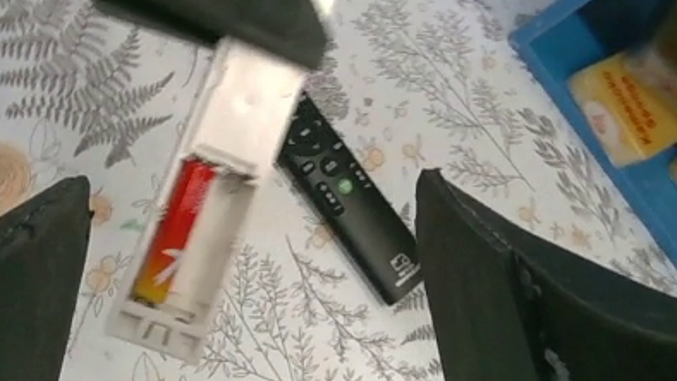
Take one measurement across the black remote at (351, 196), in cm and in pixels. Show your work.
Real size ≈ 3.6 cm
Edge pixels: (324, 217), (371, 182)
Apparent size = sqrt((371 - 324)^2 + (217 - 182)^2) = 59 px
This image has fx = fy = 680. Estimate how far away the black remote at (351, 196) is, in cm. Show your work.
Depth = focal length * real size / apparent size = 680 * 3.6 / 59 = 41.5 cm
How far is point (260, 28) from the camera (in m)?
0.202
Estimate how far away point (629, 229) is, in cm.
45.8
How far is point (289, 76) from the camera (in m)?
0.211
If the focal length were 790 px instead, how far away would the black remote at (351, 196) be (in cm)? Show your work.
Depth = focal length * real size / apparent size = 790 * 3.6 / 59 = 48.2 cm
